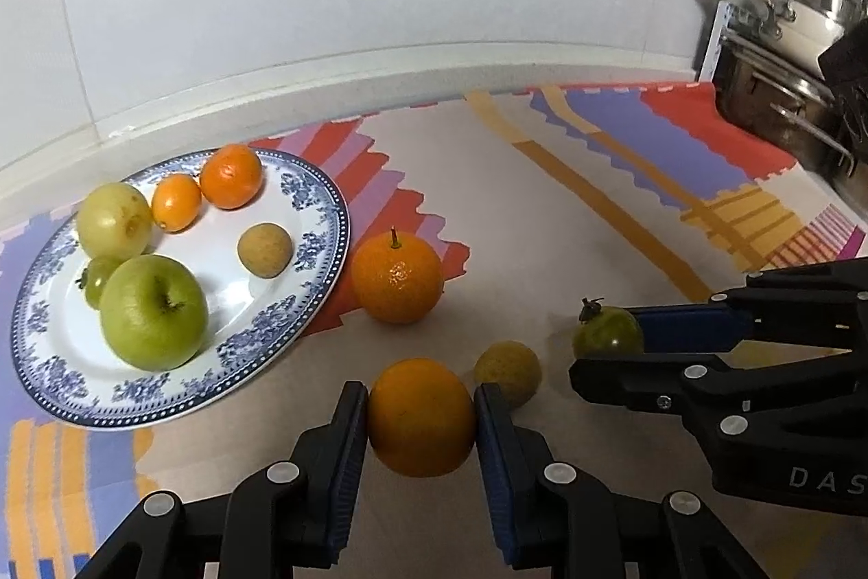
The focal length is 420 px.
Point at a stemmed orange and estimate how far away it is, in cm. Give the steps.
Location: (398, 277)
Opposite edges: (378, 234), (417, 322)
Span in the image = sqrt((417 - 378)^2 + (322 - 234)^2) = 96 px
Physical span: about 4.1 cm
Depth = focal length * physical span / span in the image = 420 * 4.1 / 96 = 17.9 cm
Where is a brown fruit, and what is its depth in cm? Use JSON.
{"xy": [265, 248], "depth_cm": 19.1}
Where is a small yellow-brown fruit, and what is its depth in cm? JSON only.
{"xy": [508, 373], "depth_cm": 14.7}
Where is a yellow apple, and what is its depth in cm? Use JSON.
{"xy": [115, 221], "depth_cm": 18.3}
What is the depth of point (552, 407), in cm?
16.0
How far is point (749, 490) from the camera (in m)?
0.061
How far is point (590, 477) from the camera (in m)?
0.074
